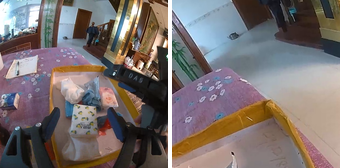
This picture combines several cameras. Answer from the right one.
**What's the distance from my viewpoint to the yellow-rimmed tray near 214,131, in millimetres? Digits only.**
257

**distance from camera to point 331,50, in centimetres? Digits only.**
193.2

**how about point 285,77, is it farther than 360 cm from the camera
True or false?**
false

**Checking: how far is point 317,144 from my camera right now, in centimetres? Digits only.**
103.3

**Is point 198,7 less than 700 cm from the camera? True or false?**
true

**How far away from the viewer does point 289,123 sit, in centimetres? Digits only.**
19.3

